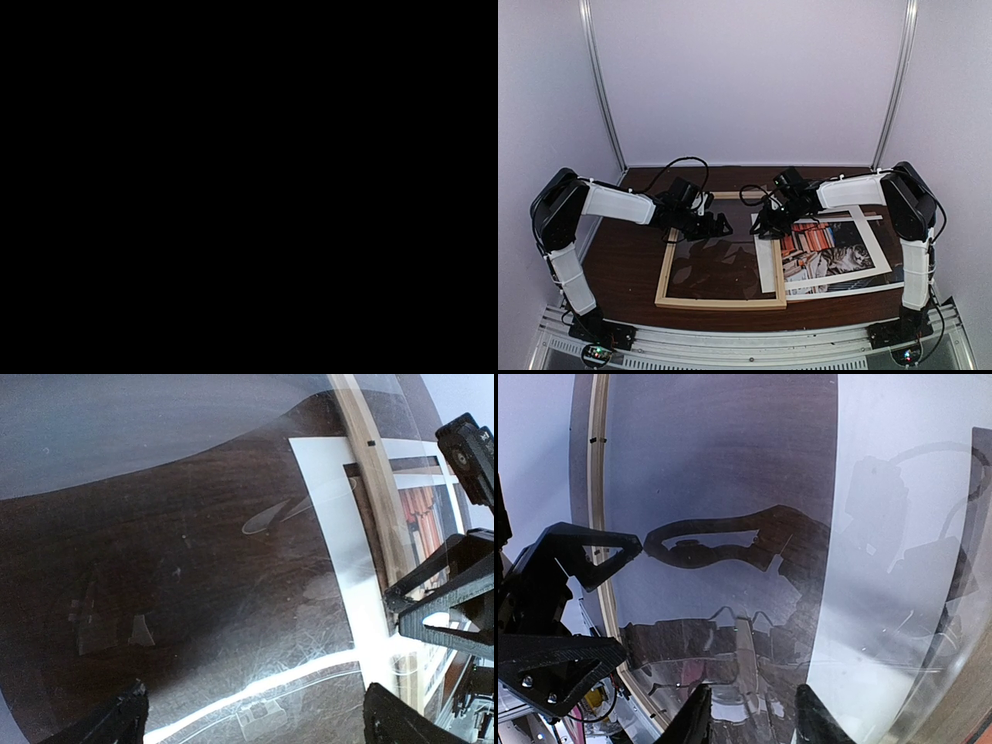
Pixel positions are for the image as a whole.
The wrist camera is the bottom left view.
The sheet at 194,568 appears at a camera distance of 12.6 cm.
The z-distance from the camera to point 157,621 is 11.4 cm.
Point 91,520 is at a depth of 10.1 cm.
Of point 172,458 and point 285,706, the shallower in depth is point 172,458.
